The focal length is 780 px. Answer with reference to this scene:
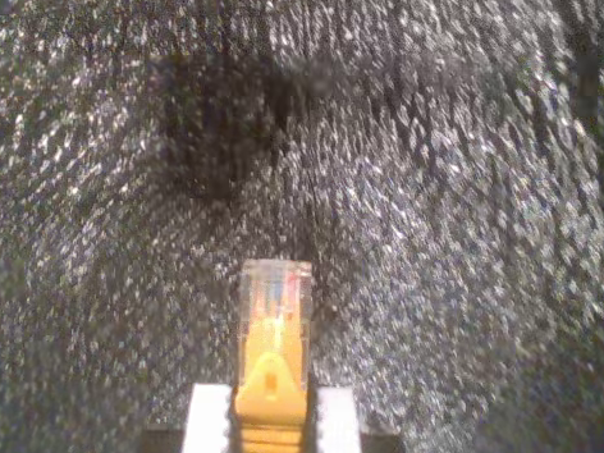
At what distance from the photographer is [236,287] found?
1.323ft

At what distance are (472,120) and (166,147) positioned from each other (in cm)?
15.9

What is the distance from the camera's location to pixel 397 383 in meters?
0.408

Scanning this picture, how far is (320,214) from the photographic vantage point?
16.02 inches

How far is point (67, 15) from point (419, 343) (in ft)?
0.810

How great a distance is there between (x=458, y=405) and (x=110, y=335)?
0.184 meters

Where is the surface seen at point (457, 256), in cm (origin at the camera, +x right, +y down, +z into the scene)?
(8.1, 1.6, 41.1)

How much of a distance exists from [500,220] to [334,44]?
126 millimetres

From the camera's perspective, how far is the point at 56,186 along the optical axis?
0.397 meters

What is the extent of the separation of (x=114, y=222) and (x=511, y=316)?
0.212 m

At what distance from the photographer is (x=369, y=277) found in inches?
16.08

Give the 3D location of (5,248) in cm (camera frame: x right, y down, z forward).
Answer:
(-15.1, 1.1, 39.5)

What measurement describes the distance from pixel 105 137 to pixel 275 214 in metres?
0.096

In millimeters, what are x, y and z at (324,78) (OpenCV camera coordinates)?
(12, -76, 404)

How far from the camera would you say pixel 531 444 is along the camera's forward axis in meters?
0.410

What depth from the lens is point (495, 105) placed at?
40.9cm

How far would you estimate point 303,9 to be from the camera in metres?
0.402

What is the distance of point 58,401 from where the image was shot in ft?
1.295
